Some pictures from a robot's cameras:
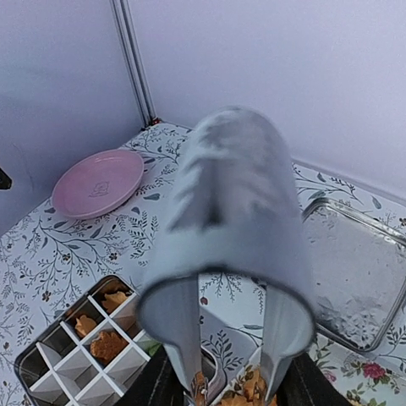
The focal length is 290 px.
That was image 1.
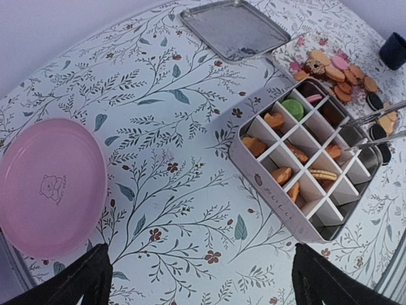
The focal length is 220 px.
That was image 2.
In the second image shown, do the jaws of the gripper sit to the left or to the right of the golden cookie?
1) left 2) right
1
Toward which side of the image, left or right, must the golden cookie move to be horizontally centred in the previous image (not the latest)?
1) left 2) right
2
